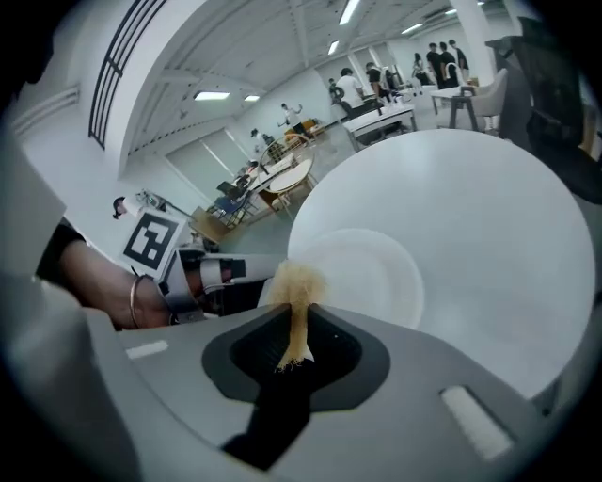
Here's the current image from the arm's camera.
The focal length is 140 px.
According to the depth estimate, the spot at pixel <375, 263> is 0.16 metres from the camera.
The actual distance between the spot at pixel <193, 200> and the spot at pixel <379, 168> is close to 3.74 metres.
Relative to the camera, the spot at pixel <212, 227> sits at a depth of 2.86 metres.
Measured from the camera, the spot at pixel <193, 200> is 2.79 metres away.
